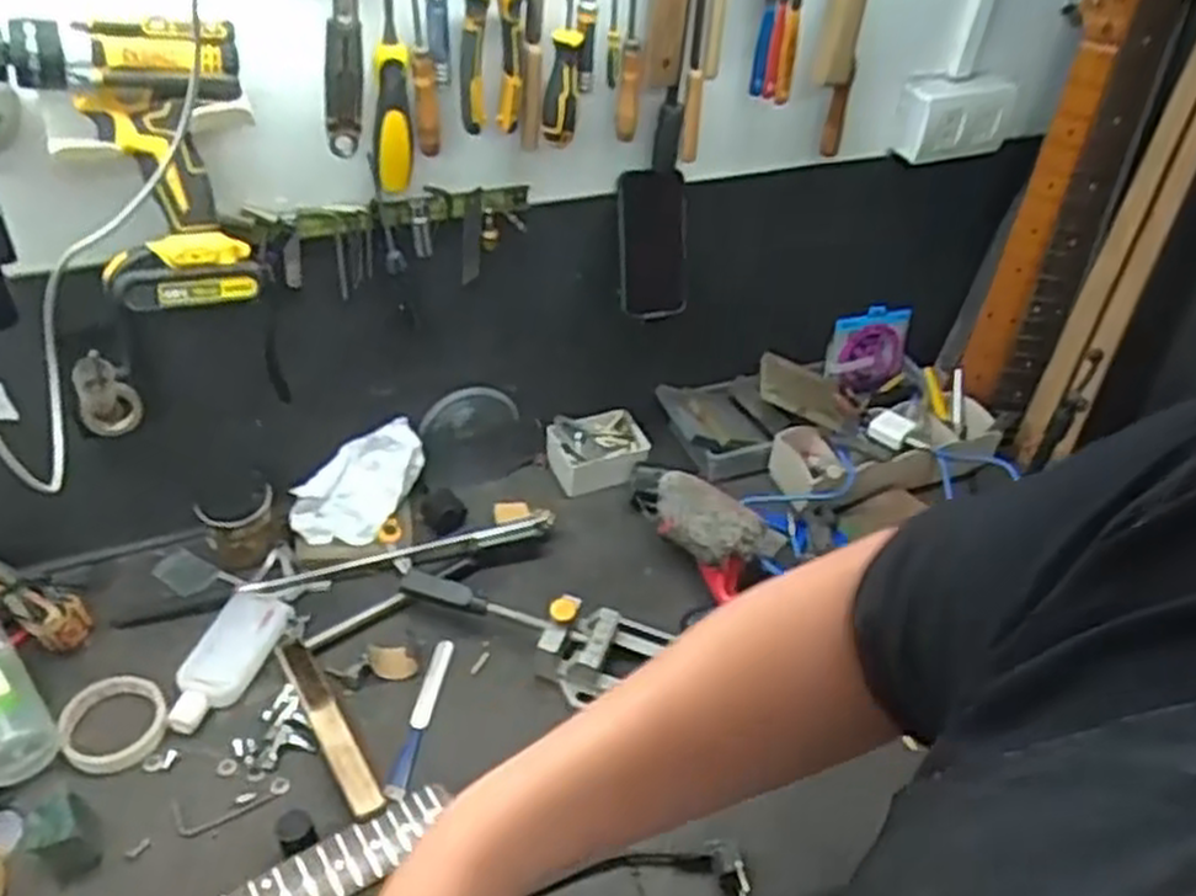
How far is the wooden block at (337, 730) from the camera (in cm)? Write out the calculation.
Edges: (289, 640), (373, 815)
Actual size ≈ 17.1 cm
Apparent size = √((373 - 289)² + (815 - 640)²) = 194 px
Focal length ≈ 970 px
Depth = focal length × actual size / apparent size = 970 × 17.1 / 194 = 85.5 cm
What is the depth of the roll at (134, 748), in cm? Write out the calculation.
Edges: (57, 725), (166, 725)
Actual size ≈ 9.7 cm
Apparent size = 166 - 57 = 109 px
Depth = focal length × actual size / apparent size = 970 × 9.7 / 109 = 86.3 cm
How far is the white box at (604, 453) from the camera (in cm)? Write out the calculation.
Edges: (545, 446), (651, 446)
Actual size ≈ 12.3 cm
Apparent size = 651 - 545 = 106 px
Depth = focal length × actual size / apparent size = 970 × 12.3 / 106 = 112.6 cm
